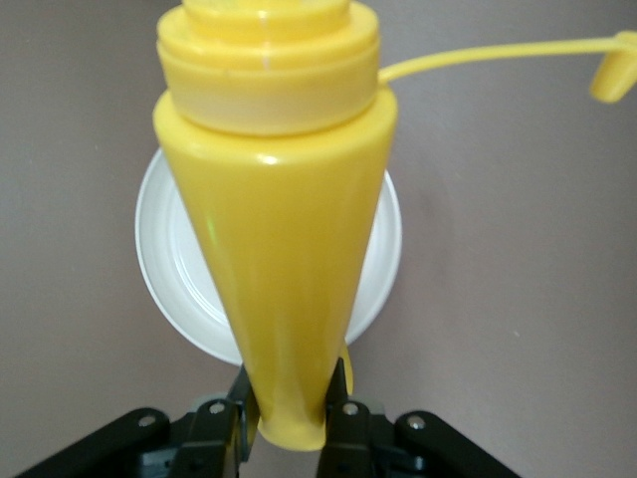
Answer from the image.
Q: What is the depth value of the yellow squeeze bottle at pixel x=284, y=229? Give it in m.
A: 0.068 metres
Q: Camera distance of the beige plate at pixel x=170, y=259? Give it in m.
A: 0.300 metres
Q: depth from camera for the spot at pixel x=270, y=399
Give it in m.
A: 0.118 metres
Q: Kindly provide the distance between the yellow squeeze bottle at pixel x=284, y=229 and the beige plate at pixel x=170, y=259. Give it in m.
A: 0.258 metres
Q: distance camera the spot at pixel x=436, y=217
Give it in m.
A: 0.281 metres
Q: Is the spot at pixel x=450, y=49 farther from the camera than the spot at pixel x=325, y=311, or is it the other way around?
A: The spot at pixel x=450, y=49
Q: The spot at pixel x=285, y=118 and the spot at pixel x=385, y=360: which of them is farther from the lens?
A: The spot at pixel x=385, y=360
